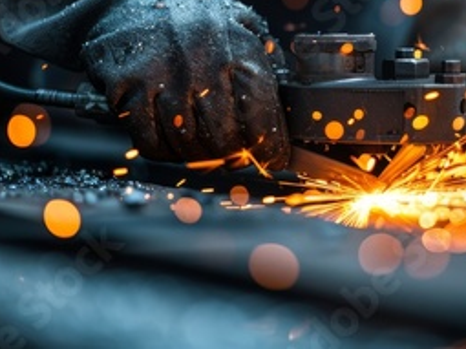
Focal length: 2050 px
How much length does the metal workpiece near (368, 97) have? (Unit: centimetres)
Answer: Probably 14 cm.
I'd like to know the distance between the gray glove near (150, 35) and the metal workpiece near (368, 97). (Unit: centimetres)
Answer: That's roughly 17 cm.
